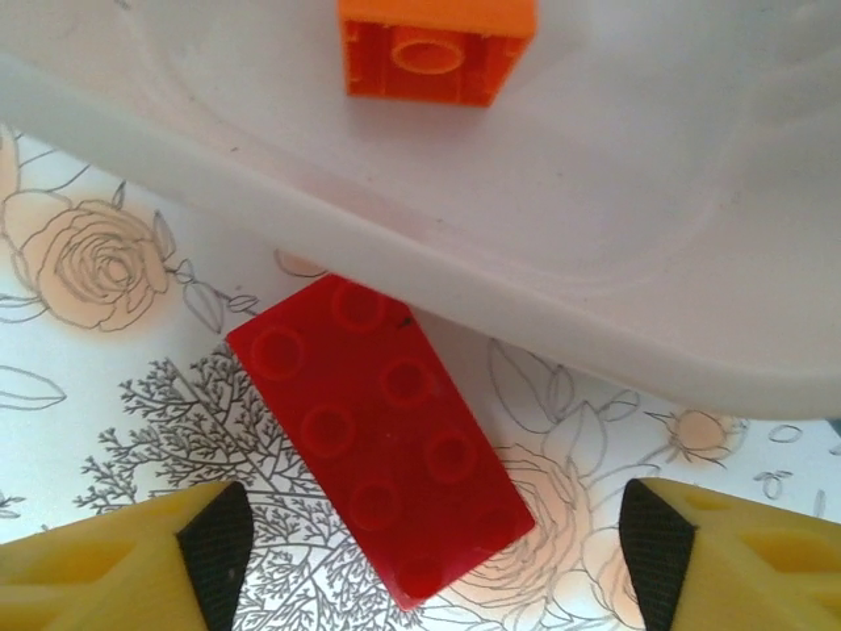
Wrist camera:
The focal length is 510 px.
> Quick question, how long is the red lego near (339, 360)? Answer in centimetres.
close to 6.2 centimetres
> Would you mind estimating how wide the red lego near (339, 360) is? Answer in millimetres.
Maybe 31 millimetres.
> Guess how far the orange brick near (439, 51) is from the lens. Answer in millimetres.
Around 91 millimetres.
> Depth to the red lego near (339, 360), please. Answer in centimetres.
Roughly 9.4 centimetres.
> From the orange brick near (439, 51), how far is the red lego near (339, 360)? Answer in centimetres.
Close to 5.9 centimetres.
